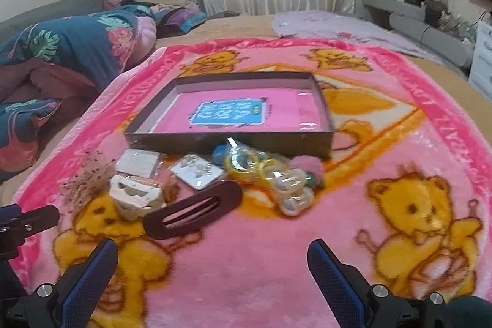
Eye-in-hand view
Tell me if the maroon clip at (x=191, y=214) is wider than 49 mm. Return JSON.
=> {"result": false}
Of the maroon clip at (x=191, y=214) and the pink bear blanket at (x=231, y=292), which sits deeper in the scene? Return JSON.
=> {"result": "maroon clip"}
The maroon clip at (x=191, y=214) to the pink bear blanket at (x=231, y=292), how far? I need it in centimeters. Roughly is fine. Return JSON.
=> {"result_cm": 9}
